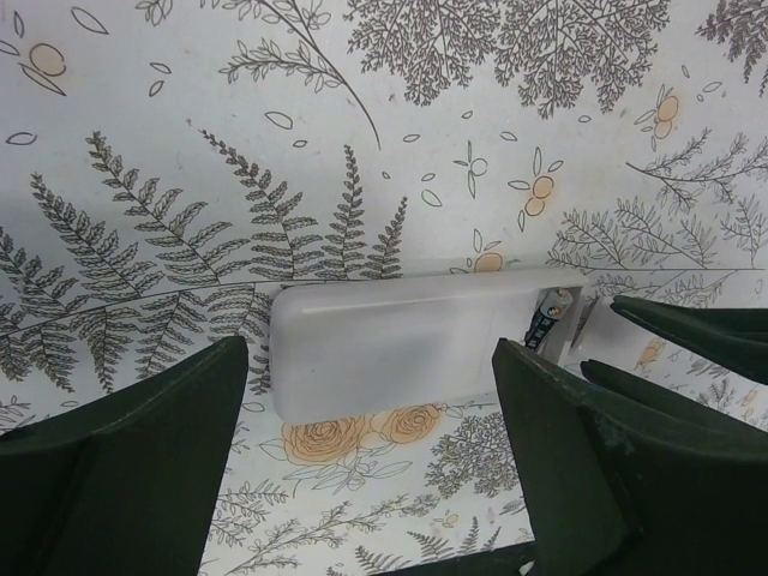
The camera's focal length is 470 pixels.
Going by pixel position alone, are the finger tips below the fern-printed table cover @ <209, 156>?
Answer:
Yes.
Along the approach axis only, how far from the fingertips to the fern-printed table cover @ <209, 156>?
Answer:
3.8 cm in the pointing direction.
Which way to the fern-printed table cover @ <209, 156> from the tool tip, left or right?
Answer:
Left, judging by the image.
